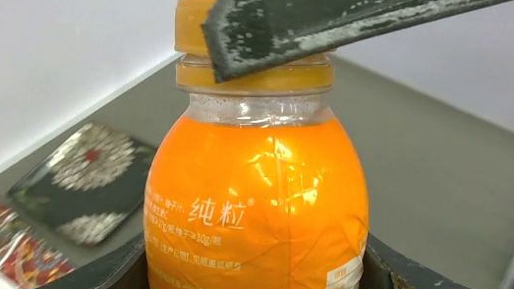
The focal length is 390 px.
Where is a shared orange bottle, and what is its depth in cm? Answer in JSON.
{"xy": [255, 217], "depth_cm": 8.2}
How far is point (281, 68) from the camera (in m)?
0.086
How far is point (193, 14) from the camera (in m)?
0.085
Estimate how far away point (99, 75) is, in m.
0.734
